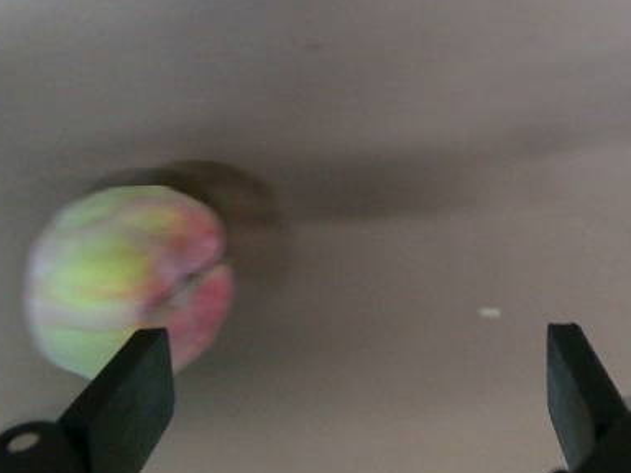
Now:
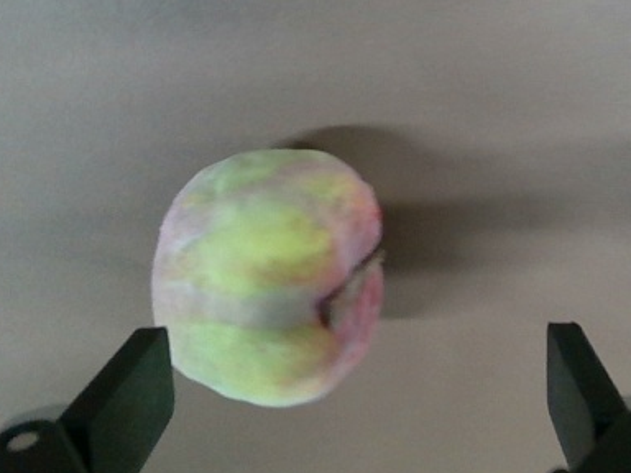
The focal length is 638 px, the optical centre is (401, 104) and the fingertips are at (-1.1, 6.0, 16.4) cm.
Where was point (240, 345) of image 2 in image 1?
[87, 343]
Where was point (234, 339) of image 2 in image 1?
[81, 339]
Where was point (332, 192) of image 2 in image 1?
[156, 223]
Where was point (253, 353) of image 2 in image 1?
[97, 348]
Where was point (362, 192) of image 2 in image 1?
[192, 217]
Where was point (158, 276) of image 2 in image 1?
[26, 295]
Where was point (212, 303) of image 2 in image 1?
[64, 314]
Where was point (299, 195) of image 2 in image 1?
[127, 229]
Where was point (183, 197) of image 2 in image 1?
[47, 232]
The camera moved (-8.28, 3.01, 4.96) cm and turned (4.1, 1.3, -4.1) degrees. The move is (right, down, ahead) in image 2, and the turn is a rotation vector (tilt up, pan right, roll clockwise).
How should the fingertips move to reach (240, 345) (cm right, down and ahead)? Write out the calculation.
In image 1: (87, 343)
Lens distortion: small
With the camera's turn undone = (87, 343) rotated by (-4.1, -1.3, 4.1) degrees = (41, 375)
Shift in x = 41 - 240 = -199 px
Pixels from centre = 41 - 401 = -360 px
Depth = (focal length * move right - pixels from centre * move ahead) / shift = (638 * (-8.28) - (-360) * 4.96) / (-199) = (-5282.64 - (-1785.6)) / (-199) = -3497.04 / (-199) = 17.6 cm
Right of the camera = (x - centre x) * depth / focal length = (240 - 401) * 17.6 / 638 = -4.4 cm
Down from the camera = (y - centre y) * depth / focal length = (345 - 104) * 17.6 / 638 = 6.6 cm
From the fingertips = (right, down, depth) - fingertips = (-4.4, 6.6, 17.6) - (-1.1, 6.0, 16.4) = (-3.3, 0.6, 1.2) cm
Between the fingers? maybe
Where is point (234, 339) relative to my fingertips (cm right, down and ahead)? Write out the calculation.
In image 1: (81, 339)
Lens distortion: small
With the camera's turn undone = (81, 339) rotated by (-4.1, -1.3, 4.1) degrees = (35, 370)
Shift in x = 35 - 234 = -199 px
Pixels from centre = 35 - 401 = -366 px
Depth = (focal length * move right - pixels from centre * move ahead) / shift = (638 * (-8.28) - (-366) * 4.96) / (-199) = (-5282.64 - (-1815.36)) / (-199) = -3467.28 / (-199) = 17.4 cm
Right of the camera = (x - centre x) * depth / focal length = (234 - 401) * 17.4 / 638 = -4.6 cm
Down from the camera = (y - centre y) * depth / focal length = (339 - 104) * 17.4 / 638 = 6.4 cm
From the fingertips = (right, down, depth) - fingertips = (-4.6, 6.4, 17.4) - (-1.1, 6.0, 16.4) = (-3.5, 0.4, 1.0) cm
Between the fingers? maybe
